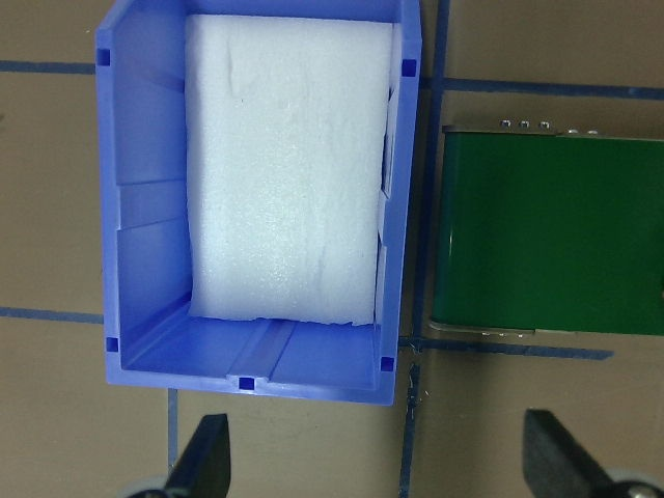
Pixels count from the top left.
Q1. How much farther off is point (x=283, y=431) than point (x=582, y=204)? Answer in centimeters. Leave out the unit.
A1. 12.5

Q2. For this image, determine the depth of point (x=485, y=263). Answer in centimeters. Leave out the unit.
A2. 37.2

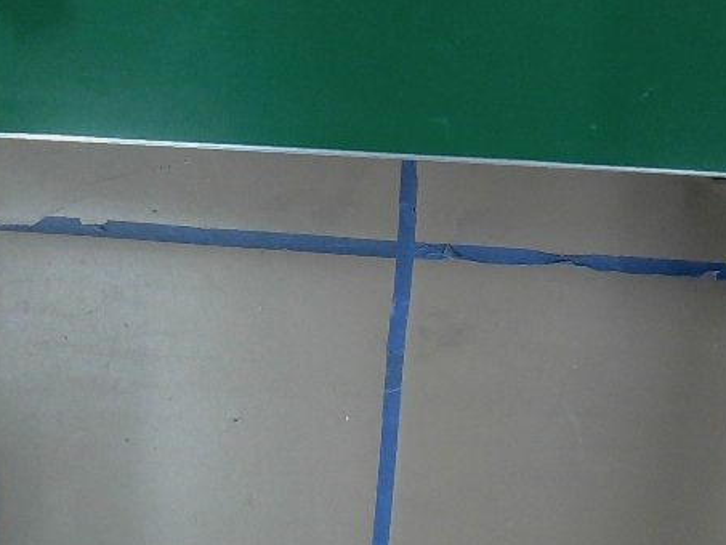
Q3. How much farther off is point (x=270, y=438) than point (x=492, y=153)? Answer in centimeters. Leave out the unit.
A3. 9.7

Q4. For this image, determine the depth of point (x=80, y=228). Answer in centimeters. Leave out the unit.
A4. 44.2

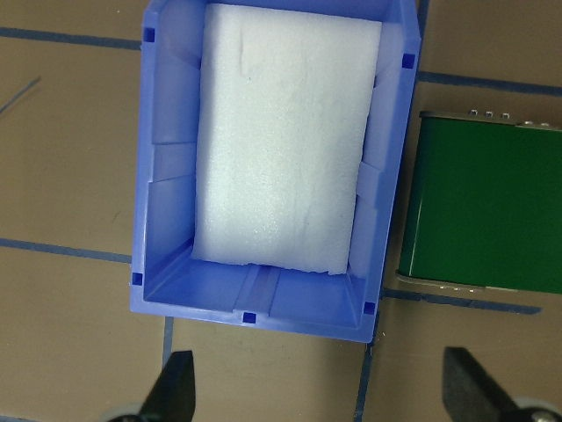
Q5. For this image, determine the depth of point (x=205, y=171). Answer in centimeters. Leave out the unit.
A5. 42.2

